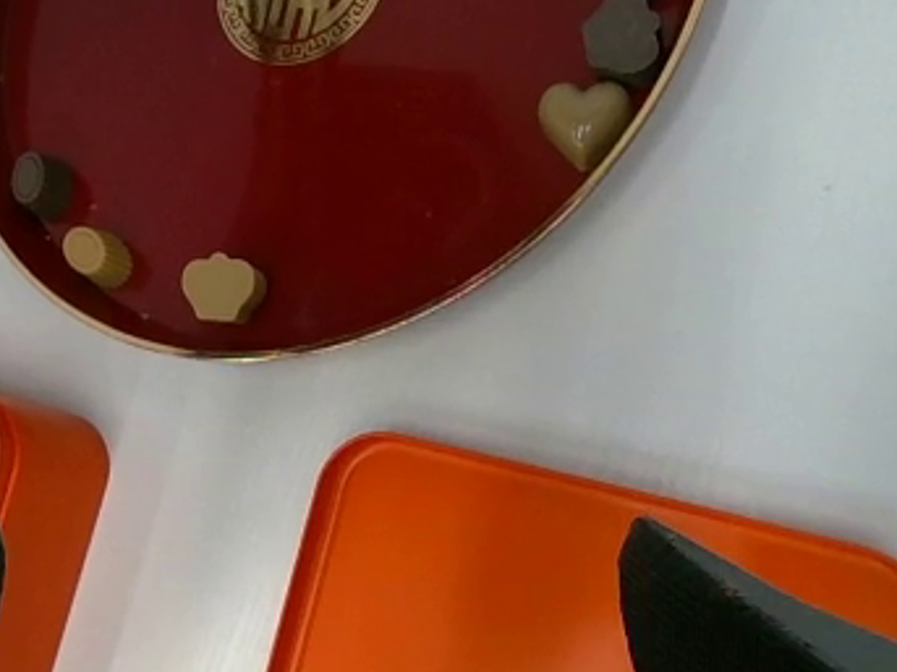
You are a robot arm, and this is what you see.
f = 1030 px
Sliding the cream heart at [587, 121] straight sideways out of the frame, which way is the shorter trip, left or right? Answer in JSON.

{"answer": "right"}

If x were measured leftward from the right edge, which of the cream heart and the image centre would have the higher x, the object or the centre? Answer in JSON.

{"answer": "the centre"}

